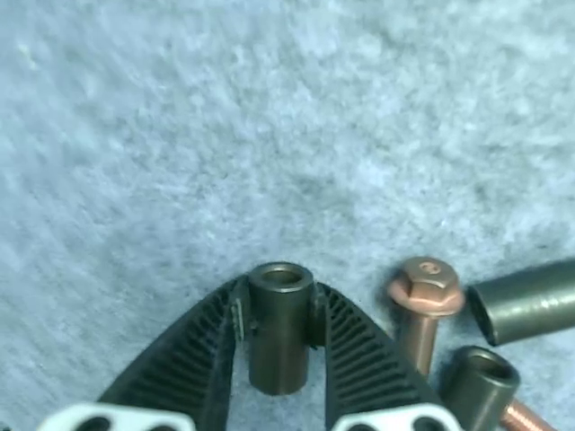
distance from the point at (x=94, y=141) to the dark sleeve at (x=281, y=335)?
About 7.4 centimeters, straight-line.
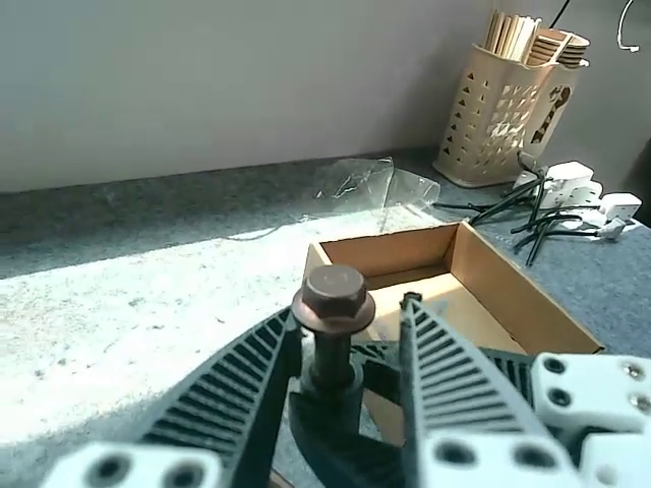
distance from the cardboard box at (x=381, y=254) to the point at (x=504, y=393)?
About 30.1 centimeters, straight-line.
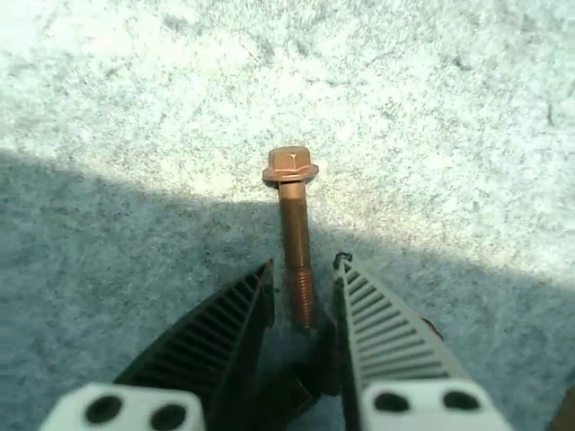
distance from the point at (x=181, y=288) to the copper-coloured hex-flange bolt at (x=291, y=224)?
About 5.3 centimeters, straight-line.
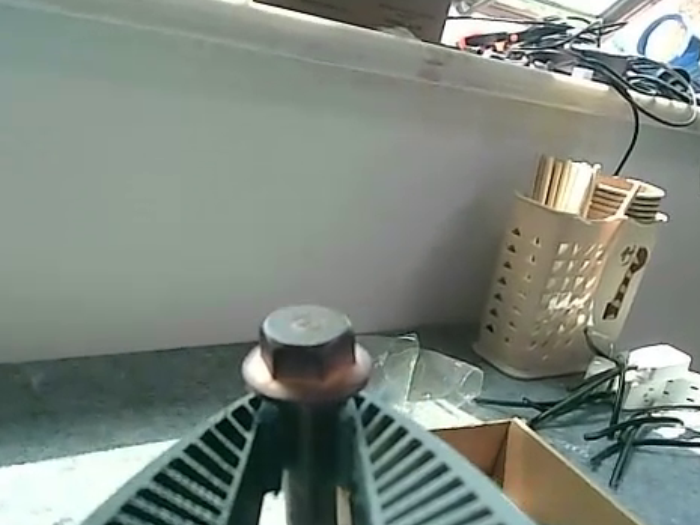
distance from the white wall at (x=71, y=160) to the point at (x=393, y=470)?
About 41.0 centimeters, straight-line.
